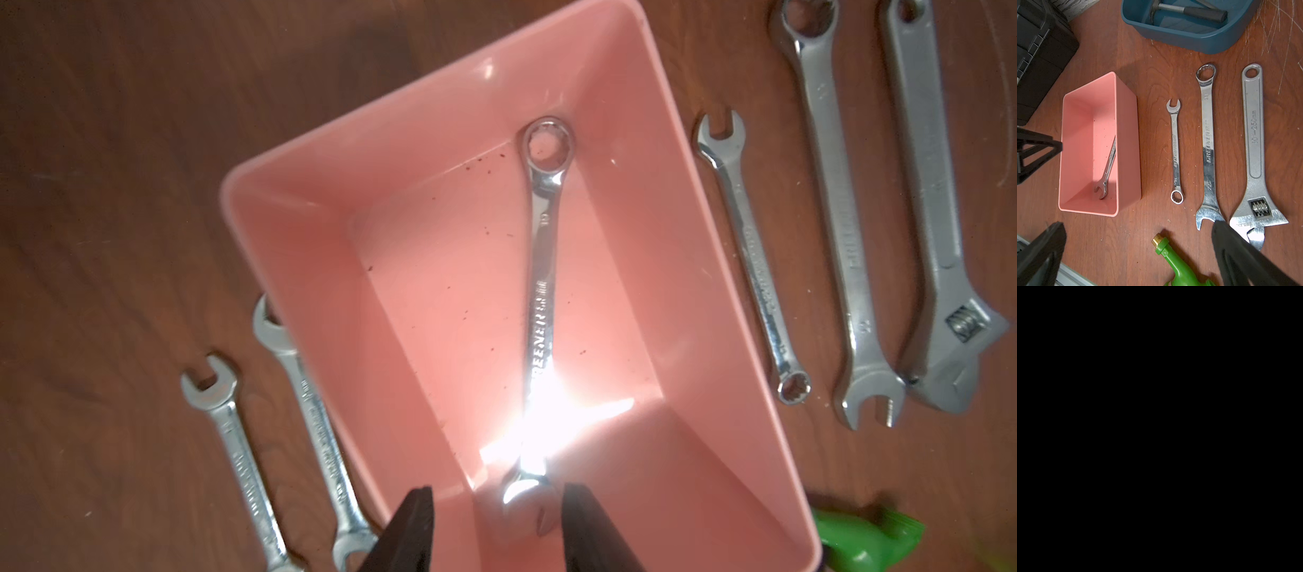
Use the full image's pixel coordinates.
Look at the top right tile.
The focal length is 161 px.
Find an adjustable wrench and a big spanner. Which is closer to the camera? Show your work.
Adjustable wrench: pixel (1253, 148), depth ≈ 22.7 cm
Big spanner: pixel (1208, 138), depth ≈ 26.2 cm
Depths: 22.7 < 26.2
Closer to the camera: adjustable wrench
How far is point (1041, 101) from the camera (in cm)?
58.7
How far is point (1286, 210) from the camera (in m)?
0.21
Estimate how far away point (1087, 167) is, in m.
0.39
